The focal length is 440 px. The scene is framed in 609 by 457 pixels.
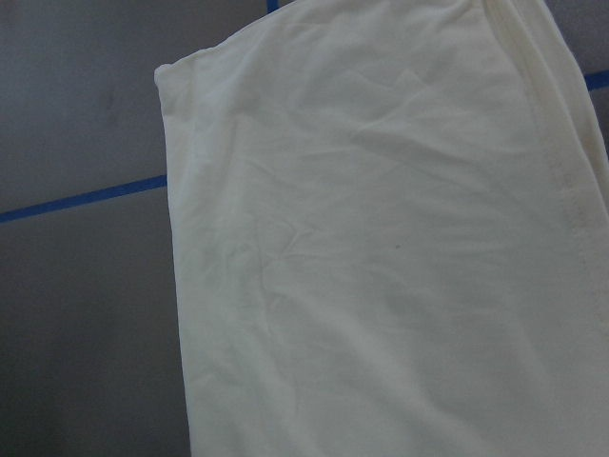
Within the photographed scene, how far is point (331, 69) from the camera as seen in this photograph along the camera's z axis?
32.0 centimetres

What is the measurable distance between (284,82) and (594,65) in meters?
0.20

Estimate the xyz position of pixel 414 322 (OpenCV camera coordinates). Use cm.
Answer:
(6.8, 5.9, 27.4)

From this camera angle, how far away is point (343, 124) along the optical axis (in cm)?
31.5

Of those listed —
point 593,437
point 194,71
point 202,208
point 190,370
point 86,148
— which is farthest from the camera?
point 86,148

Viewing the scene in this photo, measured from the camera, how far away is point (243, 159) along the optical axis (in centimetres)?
34.0

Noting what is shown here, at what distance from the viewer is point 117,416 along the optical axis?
0.37 m

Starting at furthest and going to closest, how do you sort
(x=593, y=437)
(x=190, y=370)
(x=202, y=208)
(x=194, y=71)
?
(x=194, y=71), (x=202, y=208), (x=190, y=370), (x=593, y=437)

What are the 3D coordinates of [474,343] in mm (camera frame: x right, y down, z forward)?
(100, 69, 262)

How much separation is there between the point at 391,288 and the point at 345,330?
41 millimetres

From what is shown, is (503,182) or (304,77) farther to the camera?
(304,77)

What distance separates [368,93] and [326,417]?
0.22 m

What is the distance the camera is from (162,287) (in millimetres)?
364

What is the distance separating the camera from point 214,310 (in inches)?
12.90

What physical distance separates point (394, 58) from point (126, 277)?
27.9 cm

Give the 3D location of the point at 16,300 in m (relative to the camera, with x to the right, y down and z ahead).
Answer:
(-0.281, 0.071, 0.426)

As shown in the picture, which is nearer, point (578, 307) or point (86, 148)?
point (578, 307)

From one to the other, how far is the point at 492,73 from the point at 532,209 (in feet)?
0.30

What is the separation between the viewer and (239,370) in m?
0.31

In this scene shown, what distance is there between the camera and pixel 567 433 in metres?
0.24

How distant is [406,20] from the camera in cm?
30.3

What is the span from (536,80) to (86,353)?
406 mm

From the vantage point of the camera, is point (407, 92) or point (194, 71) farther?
point (194, 71)
